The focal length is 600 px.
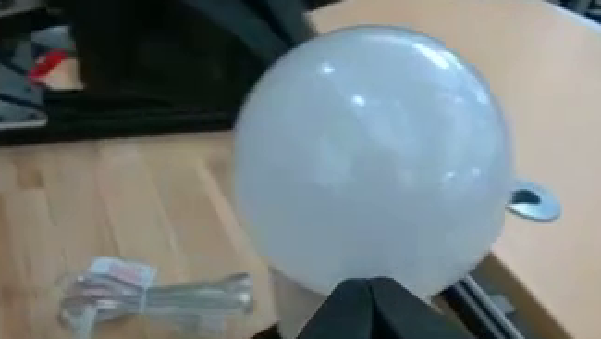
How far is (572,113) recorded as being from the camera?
83.9 cm

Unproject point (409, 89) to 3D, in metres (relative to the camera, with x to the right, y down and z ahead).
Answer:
(0.024, -0.017, 0.133)

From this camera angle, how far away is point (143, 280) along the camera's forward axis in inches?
17.57

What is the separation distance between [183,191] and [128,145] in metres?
0.086

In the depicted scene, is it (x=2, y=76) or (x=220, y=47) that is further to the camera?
(x=2, y=76)

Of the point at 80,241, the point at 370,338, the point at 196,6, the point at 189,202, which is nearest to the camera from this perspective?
the point at 370,338

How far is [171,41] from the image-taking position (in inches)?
6.61

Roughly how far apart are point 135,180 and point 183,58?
400 millimetres

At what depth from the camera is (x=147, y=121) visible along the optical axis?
0.609 meters

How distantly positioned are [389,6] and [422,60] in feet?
3.247

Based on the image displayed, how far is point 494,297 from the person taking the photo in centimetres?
50.9

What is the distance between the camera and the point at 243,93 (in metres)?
0.166

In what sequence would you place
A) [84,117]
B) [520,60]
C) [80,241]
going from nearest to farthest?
[80,241]
[84,117]
[520,60]

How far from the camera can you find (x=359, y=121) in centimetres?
12.9

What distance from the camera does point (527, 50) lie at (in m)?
1.029

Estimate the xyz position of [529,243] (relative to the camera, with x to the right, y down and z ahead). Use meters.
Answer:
(0.218, 0.070, 0.564)

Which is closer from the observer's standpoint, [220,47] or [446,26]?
[220,47]

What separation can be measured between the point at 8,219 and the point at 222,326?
0.196m

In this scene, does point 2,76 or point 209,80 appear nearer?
point 209,80

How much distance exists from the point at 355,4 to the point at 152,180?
62.3cm

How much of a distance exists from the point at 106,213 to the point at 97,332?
0.125 metres

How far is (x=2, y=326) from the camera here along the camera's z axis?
1.304ft

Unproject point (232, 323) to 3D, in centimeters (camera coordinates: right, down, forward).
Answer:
(-4.9, 11.0, 43.3)
